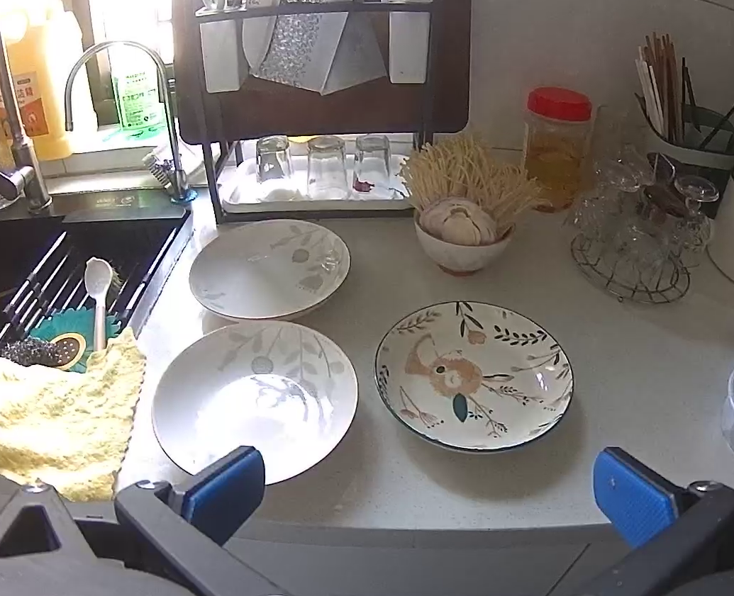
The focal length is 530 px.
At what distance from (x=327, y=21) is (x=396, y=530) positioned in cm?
52.7

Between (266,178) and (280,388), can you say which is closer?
(280,388)

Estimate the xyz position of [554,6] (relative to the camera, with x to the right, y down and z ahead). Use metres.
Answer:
(0.250, -0.418, 0.641)

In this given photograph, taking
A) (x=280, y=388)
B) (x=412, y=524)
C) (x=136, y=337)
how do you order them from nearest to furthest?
(x=412, y=524), (x=280, y=388), (x=136, y=337)

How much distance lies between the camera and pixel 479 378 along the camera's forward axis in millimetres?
492

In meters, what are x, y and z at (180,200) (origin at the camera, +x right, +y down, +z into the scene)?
(-0.286, -0.149, 0.774)

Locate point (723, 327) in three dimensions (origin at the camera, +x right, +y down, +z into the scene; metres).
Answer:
(0.435, 0.032, 0.553)

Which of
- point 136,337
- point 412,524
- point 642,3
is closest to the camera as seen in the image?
point 412,524

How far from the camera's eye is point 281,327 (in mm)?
518

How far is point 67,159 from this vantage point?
847mm

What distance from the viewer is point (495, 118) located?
2.491ft

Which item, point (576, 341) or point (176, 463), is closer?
point (176, 463)

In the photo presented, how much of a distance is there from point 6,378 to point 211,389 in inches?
9.88

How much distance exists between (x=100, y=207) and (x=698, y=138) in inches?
36.57

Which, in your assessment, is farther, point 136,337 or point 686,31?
point 686,31

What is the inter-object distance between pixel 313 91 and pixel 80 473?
1.683 ft

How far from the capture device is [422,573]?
0.41 meters

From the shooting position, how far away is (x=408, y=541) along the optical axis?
0.39m

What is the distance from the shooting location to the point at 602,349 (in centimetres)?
53.0

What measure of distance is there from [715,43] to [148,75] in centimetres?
89.8

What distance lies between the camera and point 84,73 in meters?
0.82

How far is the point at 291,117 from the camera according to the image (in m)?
0.68

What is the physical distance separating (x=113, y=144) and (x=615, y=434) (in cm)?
89.2
